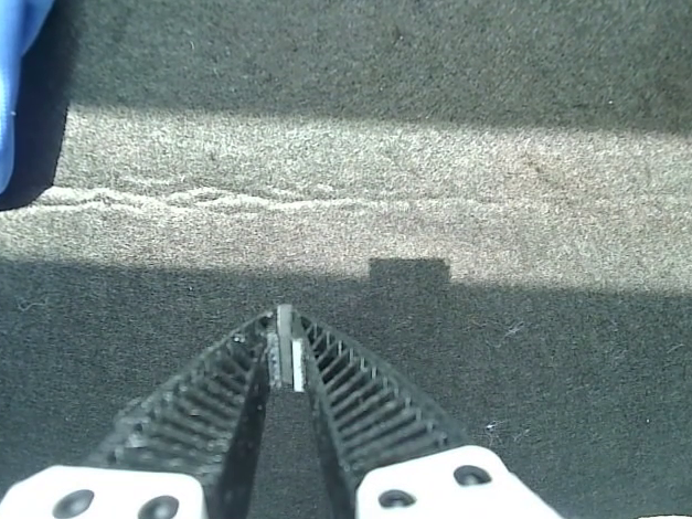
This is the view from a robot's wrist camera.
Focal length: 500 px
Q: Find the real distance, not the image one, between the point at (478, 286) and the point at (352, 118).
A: It comes to 9.9 centimeters.
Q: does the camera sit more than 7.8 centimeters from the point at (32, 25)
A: Yes
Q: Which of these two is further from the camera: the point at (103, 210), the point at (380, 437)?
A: My answer is the point at (103, 210).
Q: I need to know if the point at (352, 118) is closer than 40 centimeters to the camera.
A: Yes
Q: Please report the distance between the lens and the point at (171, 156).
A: Close to 21.3 centimeters.
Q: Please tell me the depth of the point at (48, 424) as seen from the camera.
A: Maybe 25.1 centimeters.
